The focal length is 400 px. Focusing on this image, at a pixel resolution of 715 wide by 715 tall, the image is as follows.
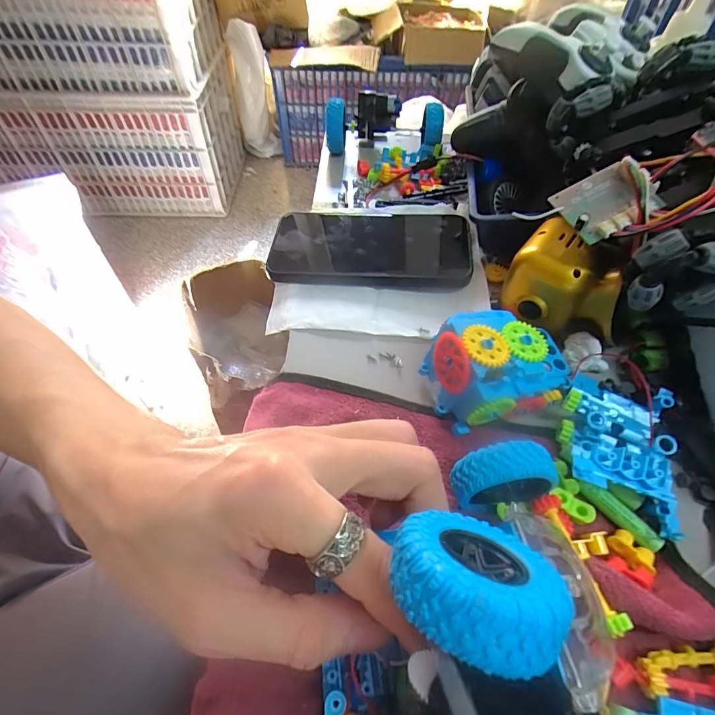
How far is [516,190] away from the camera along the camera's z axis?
0.326m

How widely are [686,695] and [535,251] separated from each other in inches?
8.80

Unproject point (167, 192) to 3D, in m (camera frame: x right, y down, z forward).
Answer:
(-0.721, -0.626, 1.509)

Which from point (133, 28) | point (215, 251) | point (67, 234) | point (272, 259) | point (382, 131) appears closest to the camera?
point (272, 259)

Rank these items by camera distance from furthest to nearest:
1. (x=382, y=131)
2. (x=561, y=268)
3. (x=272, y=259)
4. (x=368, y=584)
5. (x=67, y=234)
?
(x=67, y=234)
(x=382, y=131)
(x=272, y=259)
(x=561, y=268)
(x=368, y=584)

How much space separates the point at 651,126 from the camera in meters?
0.240

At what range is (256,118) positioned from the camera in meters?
1.730

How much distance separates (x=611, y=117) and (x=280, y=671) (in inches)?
14.09

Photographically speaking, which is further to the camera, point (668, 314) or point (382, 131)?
point (382, 131)

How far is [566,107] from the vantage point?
0.266 m

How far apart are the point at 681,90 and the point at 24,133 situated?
5.937 ft

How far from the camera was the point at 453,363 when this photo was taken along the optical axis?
21.8cm

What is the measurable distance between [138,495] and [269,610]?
0.208 feet

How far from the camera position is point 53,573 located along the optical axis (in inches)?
10.94

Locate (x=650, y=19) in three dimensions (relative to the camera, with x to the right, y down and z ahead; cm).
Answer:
(22.8, -26.4, 31.0)

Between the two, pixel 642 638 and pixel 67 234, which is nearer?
pixel 642 638

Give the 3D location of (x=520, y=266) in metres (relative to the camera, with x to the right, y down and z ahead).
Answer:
(0.107, -0.060, 0.261)

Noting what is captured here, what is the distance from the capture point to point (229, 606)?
130 mm

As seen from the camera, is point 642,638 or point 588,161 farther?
point 588,161

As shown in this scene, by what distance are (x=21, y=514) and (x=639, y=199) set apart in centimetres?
44.8

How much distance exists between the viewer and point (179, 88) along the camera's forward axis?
49.15 inches

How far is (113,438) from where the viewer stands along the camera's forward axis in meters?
0.179

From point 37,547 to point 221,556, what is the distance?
240mm
